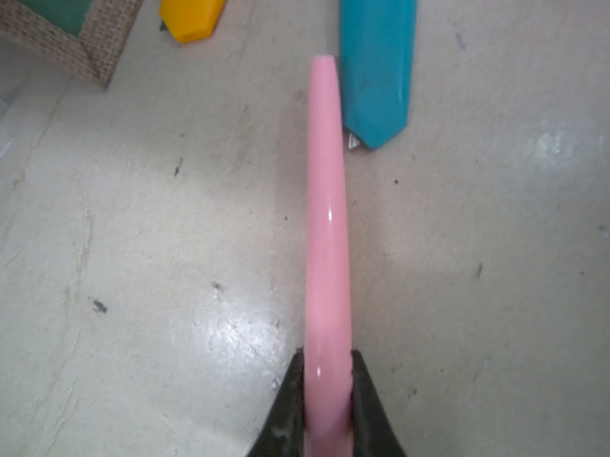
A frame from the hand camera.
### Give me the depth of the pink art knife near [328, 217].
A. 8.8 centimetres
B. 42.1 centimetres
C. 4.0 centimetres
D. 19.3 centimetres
A. 8.8 centimetres

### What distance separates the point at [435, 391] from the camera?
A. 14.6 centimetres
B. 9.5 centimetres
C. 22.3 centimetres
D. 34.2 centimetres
B. 9.5 centimetres

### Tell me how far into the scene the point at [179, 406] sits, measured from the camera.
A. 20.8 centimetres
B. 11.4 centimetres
B. 11.4 centimetres

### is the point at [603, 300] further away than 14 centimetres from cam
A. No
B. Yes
A. No

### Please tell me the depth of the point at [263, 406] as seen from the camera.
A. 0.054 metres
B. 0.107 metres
B. 0.107 metres

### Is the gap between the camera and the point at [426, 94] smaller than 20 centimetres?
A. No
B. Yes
B. Yes

